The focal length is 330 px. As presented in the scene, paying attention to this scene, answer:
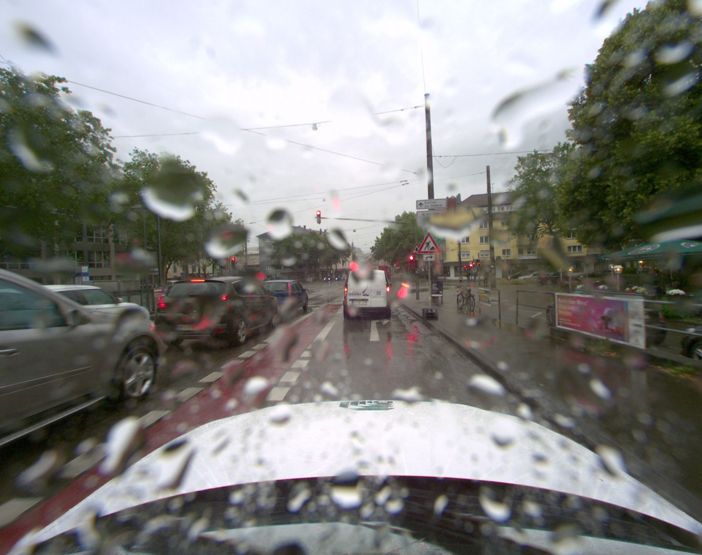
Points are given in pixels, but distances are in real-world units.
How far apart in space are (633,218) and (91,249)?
220ft

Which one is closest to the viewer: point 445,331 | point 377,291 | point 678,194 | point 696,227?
point 445,331

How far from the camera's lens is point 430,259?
11.2 m

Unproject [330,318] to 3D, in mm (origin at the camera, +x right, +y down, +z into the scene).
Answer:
(-704, 1477, 11876)

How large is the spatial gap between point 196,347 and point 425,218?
14830 mm

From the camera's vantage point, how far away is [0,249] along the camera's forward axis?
3490cm

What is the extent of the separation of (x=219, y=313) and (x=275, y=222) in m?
17.0

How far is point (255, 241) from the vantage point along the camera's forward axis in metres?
23.2

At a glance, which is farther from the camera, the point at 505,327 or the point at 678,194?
the point at 678,194

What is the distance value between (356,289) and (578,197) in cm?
1904

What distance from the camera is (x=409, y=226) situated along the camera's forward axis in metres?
19.1

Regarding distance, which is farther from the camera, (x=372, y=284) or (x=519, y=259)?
(x=519, y=259)

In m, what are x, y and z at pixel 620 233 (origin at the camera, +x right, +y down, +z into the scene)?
(17.39, -2.80, 20.57)

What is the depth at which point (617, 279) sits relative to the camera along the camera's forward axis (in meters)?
25.3

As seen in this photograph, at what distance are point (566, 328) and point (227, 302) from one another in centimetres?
757

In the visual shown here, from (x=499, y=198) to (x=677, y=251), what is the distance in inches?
305

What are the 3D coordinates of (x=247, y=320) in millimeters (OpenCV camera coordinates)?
(-2497, 1034, 8048)

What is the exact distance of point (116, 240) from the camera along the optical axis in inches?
2076

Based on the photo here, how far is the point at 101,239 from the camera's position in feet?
179

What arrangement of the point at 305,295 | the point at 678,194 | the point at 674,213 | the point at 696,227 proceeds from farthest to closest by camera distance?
the point at 696,227 → the point at 674,213 → the point at 678,194 → the point at 305,295

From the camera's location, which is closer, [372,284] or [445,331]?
[445,331]

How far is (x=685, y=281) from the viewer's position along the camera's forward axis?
64.4 ft

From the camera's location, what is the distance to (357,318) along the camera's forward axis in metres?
11.5
